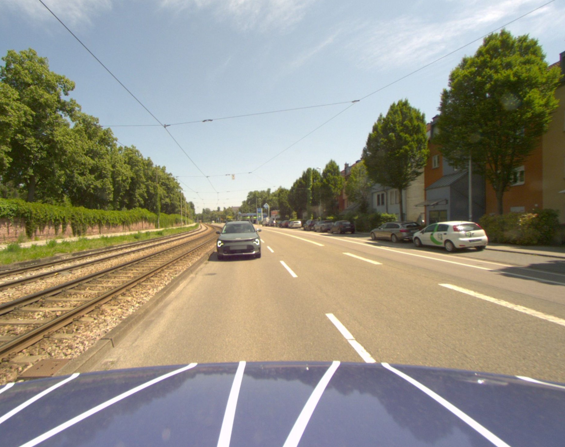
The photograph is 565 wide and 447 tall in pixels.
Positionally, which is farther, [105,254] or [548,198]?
[548,198]

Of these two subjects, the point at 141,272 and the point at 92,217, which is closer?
the point at 141,272

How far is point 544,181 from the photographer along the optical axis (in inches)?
769

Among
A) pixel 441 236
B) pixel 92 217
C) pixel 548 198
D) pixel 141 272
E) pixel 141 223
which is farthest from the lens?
pixel 141 223

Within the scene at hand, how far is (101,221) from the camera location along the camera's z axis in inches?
1112

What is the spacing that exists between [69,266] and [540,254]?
65.8ft

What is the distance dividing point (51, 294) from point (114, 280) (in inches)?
88.0

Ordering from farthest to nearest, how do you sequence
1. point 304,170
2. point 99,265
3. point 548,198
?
point 304,170 → point 548,198 → point 99,265

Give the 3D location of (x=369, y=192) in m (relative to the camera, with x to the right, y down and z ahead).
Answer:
(10.45, -3.89, 36.72)

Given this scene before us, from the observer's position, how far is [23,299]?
5.52m

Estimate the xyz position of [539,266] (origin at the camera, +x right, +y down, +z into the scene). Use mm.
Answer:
(9241, 1570, 11715)

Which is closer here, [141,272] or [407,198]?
[141,272]

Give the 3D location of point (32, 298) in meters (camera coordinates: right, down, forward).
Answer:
(-5.80, 1.73, 5.65)

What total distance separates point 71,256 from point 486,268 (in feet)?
55.0

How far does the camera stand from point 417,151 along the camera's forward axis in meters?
26.6

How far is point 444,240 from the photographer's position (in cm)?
1576

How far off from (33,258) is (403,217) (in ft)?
95.8

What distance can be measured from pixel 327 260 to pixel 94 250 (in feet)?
39.2

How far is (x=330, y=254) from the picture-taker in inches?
518

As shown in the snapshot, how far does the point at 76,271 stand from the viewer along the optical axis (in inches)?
337

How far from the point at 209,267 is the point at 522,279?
9550 mm

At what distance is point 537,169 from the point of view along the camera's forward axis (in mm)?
19941

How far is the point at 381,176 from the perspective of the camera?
94.1ft
